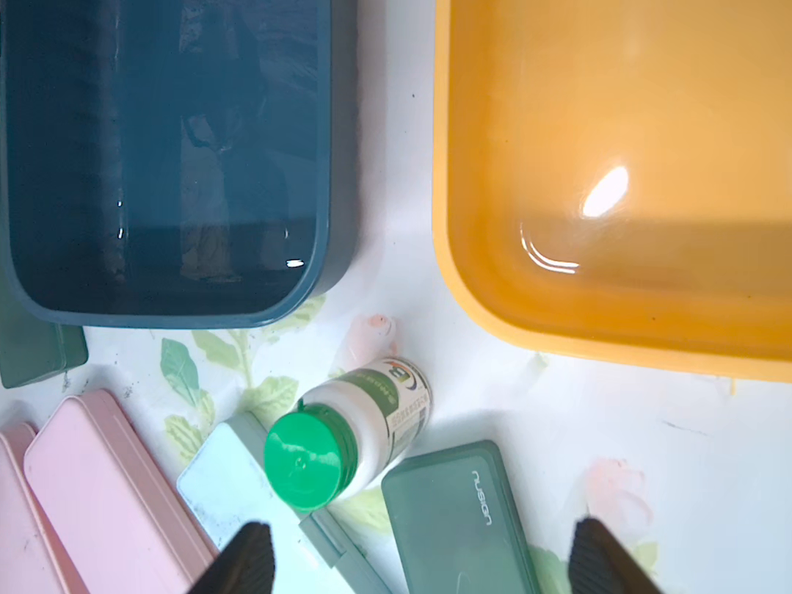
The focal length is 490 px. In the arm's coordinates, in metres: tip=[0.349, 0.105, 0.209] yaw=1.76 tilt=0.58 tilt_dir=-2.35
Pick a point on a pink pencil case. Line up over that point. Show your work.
Pink pencil case: at (141, 550)
Where the gripper would land: (543, 354)
Offset right in the image ~ -0.270 m
Offset up in the image ~ -0.141 m
Image right, in the arm's axes = (cos(yaw), sin(yaw)) = (cos(1.76), sin(1.76)) = (-0.188, 0.982)
Image up, in the arm's axes = (-sin(yaw), cos(yaw)) = (-0.982, -0.188)
Move = offset right * image right + offset up * image up = -0.270 * (-0.188, 0.982) + (-0.141) * (-0.982, -0.188) = (0.189, -0.239) m
New position = tip + move = (0.349, 0.105) + (0.189, -0.239) = (0.538, -0.134) m
Distance to move = sqrt(0.189**2 + (-0.239)**2) = 0.305 m
Already lined up (within 0.02 m)? 0.305 >= 0.02, so no
